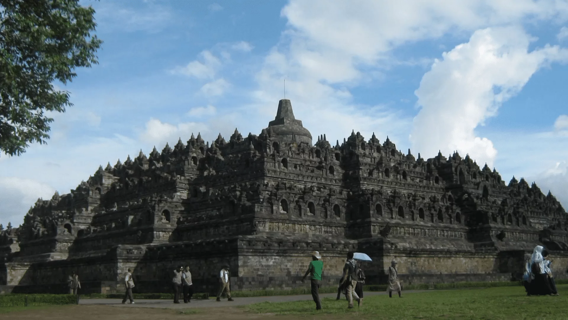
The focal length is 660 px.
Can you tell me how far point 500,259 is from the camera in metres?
63.4

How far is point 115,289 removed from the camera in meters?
50.8

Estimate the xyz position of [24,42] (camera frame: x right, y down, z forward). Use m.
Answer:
(-11.25, -5.08, 28.58)

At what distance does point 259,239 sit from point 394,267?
612 inches

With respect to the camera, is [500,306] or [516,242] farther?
[516,242]

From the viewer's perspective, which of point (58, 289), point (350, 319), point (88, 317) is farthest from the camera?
point (58, 289)

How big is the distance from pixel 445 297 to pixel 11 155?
21844 mm

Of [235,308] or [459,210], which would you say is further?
[459,210]

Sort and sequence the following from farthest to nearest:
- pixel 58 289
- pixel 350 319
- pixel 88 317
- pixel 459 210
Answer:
pixel 459 210 → pixel 58 289 → pixel 88 317 → pixel 350 319

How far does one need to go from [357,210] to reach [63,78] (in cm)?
3613

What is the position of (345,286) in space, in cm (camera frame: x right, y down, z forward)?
(248, 508, 2650)

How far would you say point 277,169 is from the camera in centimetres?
6344

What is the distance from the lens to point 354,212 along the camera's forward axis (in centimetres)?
6109

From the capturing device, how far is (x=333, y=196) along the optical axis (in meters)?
61.3

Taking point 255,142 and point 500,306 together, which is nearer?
point 500,306

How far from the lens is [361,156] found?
6988 centimetres

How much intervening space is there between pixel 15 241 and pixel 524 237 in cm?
5922

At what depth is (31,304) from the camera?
34.8 meters

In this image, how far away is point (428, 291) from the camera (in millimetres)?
42500

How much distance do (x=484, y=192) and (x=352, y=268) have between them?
57.0 metres

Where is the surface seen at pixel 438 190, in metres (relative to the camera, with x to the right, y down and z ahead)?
(17.78, 3.48, 75.62)

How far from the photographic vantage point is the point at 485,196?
78.0 m

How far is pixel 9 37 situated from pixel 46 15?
1813 millimetres
